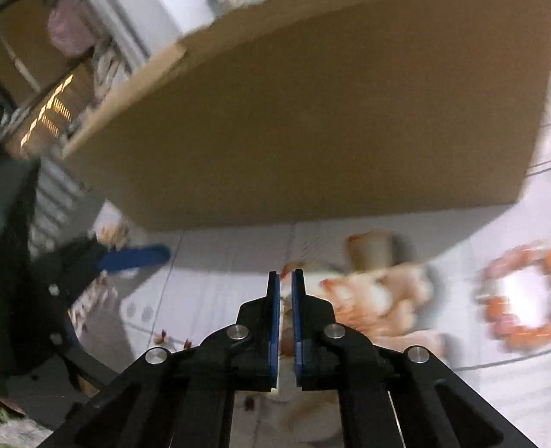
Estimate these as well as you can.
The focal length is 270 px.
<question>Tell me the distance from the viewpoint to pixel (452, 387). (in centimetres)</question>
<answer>4.9 centimetres.</answer>
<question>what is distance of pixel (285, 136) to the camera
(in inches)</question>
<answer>4.3 inches.</answer>
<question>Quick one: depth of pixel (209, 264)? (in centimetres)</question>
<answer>18.4 centimetres.</answer>
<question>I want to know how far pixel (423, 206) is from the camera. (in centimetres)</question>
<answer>13.1 centimetres.</answer>
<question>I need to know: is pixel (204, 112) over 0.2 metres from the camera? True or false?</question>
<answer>False.</answer>
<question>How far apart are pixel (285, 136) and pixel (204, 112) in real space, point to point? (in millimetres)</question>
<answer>37 millimetres.</answer>
